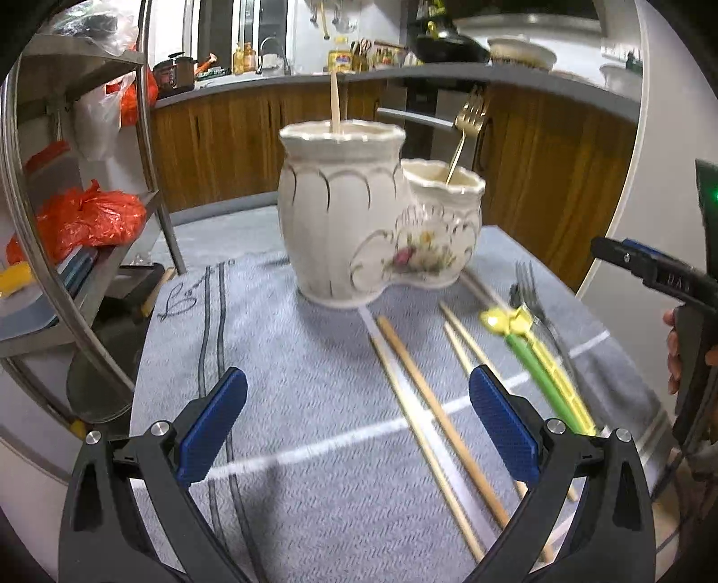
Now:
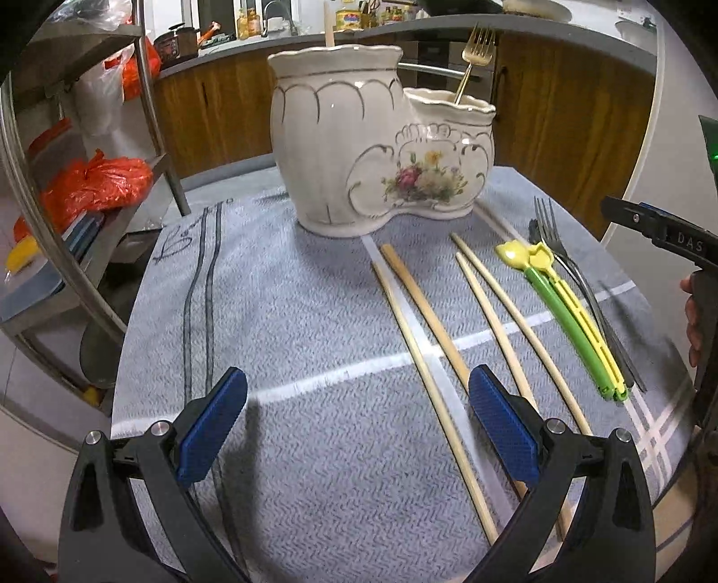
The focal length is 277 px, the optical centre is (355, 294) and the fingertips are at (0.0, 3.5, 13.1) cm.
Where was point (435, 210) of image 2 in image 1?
[425, 281]
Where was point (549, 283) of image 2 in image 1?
[528, 345]
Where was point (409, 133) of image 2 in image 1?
[407, 216]
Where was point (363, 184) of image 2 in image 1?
[364, 267]
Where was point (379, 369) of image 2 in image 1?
[380, 433]
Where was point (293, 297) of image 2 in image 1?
[301, 368]
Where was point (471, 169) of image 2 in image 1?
[460, 245]
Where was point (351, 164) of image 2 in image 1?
[355, 249]
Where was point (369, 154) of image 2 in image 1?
[372, 240]
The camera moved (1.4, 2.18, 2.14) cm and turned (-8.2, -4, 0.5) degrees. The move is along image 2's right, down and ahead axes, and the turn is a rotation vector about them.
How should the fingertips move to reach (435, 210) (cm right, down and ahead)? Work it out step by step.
In image 1: (425, 281)
Lens distortion: too large to triangulate
Depth by eye: about 20.9 cm
Right of the camera: about 6.4 cm
Down from the camera: about -6.8 cm
Offset = (right, down, depth) - fingertips = (6.4, -6.8, 20.9) - (0.0, 3.5, 13.1) = (6.4, -10.3, 7.8) cm
Would closing now pinch that exact spot? no
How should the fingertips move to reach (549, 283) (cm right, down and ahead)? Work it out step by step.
In image 1: (528, 345)
Lens distortion: too large to triangulate
Depth by eye: about 16.6 cm
Right of the camera: about 14.2 cm
Down from the camera: about -0.8 cm
Offset = (right, down, depth) - fingertips = (14.2, -0.8, 16.6) - (0.0, 3.5, 13.1) = (14.2, -4.3, 3.5) cm
Would closing now pinch that exact spot? no
